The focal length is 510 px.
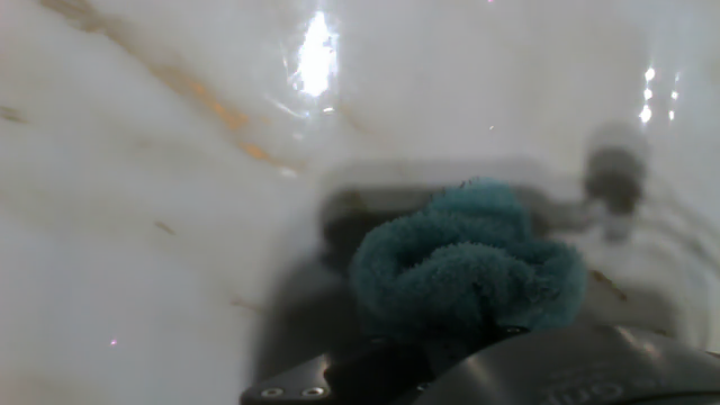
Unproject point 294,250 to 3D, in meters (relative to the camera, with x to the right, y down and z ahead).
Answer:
(-0.031, 0.019, 0.213)

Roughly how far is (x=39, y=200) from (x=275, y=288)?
9.8cm

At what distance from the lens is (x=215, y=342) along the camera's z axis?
0.216 metres

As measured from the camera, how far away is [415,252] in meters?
0.169

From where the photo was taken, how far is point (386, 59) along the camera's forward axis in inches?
8.07

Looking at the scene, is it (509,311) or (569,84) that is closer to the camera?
(509,311)

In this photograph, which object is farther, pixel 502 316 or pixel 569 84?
pixel 569 84

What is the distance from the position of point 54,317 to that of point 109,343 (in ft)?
0.079

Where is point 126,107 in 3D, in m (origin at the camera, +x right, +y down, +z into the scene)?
(-0.094, -0.038, 0.200)

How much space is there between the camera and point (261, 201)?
8.23 inches

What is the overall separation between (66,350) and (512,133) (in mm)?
206

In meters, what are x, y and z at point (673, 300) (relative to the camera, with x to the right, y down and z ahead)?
(0.138, 0.044, 0.231)

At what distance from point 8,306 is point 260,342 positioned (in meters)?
0.102

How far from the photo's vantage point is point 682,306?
23.2cm

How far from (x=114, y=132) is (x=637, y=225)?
222 millimetres

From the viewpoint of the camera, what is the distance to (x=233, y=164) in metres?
0.206

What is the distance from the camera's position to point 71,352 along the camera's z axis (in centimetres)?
21.1

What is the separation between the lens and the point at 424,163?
21.2 cm

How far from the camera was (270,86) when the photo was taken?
203 millimetres

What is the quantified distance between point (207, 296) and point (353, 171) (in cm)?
8.0

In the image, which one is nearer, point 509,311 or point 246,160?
point 509,311
